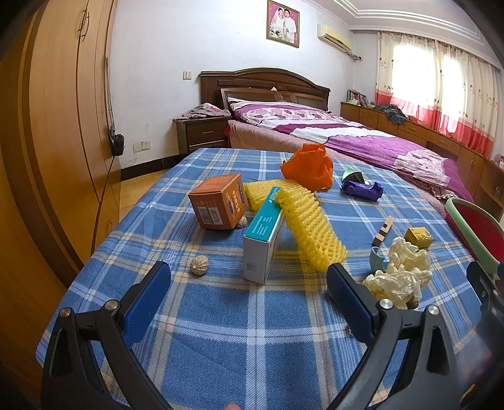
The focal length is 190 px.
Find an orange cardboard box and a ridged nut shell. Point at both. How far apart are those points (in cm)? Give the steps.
Orange cardboard box: pixel (220, 200), depth: about 18.7 cm
Ridged nut shell: pixel (199, 266), depth: about 15.9 cm
Gap across the image: about 5.9 cm
Depth gap = 18.7 - 15.9 = 2.8 cm
Straight-line distance = sqrt(gap across the image^2 + depth gap^2) = sqrt(5.9^2 + 2.8^2) = 6.5 cm
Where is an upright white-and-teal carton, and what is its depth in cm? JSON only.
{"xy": [261, 249], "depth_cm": 13.5}
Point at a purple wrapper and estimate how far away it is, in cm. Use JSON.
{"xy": [362, 189], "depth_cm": 28.5}
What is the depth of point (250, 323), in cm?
12.5
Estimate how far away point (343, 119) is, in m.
2.242
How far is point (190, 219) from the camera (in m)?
0.231
